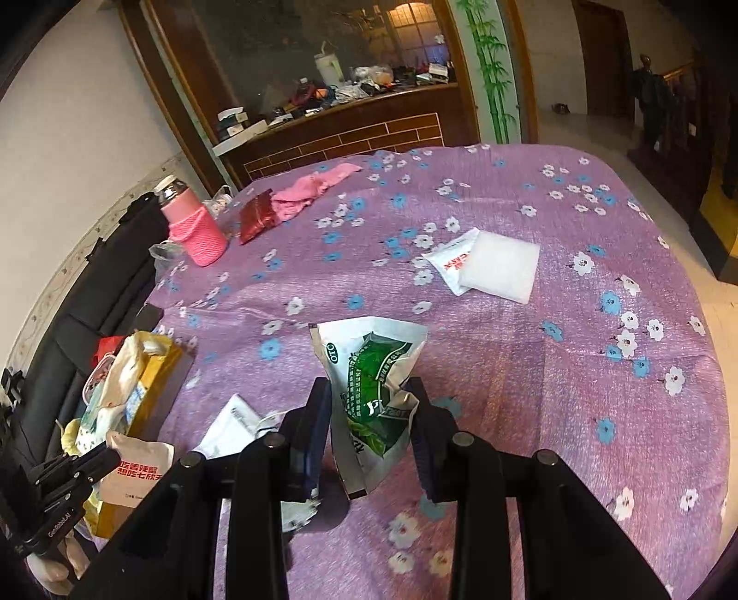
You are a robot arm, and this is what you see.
Q1. Judging by depth only, is the point at (x=306, y=200) nearer to the viewer than the point at (x=367, y=256)?
A1. No.

Q2. Judge whether the point at (x=301, y=291) lies more than 6 in away from the camera.
A2. Yes.

Q3. Checking: how far is the point at (x=381, y=473) from my camera right now?
A3. About 4.2 in.

Q4. does the point at (x=253, y=469) sit further than 5 in away from the lens
A4. No.

Q5. What depth does the camera see the point at (x=601, y=349) at?
A5. The point at (x=601, y=349) sits about 6.9 in away.

Q6. Could you work out the distance between the point at (x=306, y=200) and the point at (x=601, y=349)?
A6. Best guess: 19.4 in.

Q7. Along the viewing direction, how far away is the point at (x=436, y=462)?
A7. 2.7 in, roughly.

